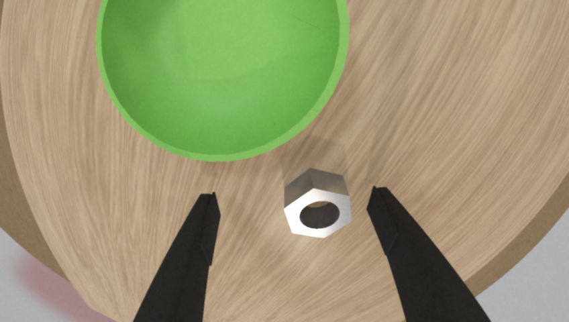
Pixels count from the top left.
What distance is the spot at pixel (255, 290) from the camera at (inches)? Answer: ~7.6 in
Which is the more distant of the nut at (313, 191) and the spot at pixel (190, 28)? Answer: the nut at (313, 191)
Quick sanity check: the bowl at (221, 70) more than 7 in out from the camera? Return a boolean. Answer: false
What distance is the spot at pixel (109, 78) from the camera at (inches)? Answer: ~2.6 in
